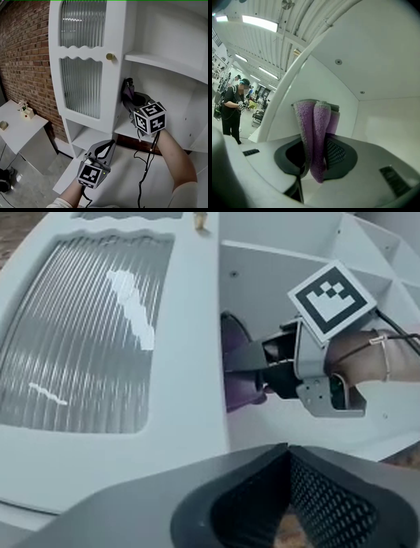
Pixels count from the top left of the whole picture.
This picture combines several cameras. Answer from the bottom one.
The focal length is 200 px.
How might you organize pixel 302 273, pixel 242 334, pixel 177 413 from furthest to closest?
pixel 302 273 → pixel 242 334 → pixel 177 413

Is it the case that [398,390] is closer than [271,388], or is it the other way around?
[271,388]

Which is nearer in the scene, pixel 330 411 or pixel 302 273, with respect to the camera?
pixel 330 411

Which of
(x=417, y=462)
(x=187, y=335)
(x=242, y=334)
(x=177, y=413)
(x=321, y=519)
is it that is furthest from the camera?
(x=417, y=462)

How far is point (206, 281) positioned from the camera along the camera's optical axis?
0.218m

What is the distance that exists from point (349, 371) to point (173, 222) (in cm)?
31.1

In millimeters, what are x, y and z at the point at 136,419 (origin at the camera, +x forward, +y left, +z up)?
(172, 57, -31)

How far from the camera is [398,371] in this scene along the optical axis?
5.77 inches

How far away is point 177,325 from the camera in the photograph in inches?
7.72

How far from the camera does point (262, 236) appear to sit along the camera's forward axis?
0.517 m

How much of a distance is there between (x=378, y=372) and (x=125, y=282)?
29.2 cm

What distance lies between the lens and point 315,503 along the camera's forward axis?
0.074 m

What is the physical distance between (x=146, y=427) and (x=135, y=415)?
0.051ft

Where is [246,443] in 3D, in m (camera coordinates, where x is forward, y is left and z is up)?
(0.410, -0.066, -0.127)

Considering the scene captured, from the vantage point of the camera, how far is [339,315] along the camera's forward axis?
0.490 feet

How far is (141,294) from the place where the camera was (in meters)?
0.220

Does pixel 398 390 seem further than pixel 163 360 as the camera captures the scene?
Yes

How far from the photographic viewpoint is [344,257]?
450 millimetres

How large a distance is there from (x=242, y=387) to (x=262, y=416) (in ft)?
0.646

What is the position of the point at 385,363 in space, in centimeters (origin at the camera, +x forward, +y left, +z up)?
(15.3, -16.8, 1.1)

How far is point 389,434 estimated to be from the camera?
1.174ft

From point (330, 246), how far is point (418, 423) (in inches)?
23.44

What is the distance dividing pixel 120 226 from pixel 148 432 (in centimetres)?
27.1
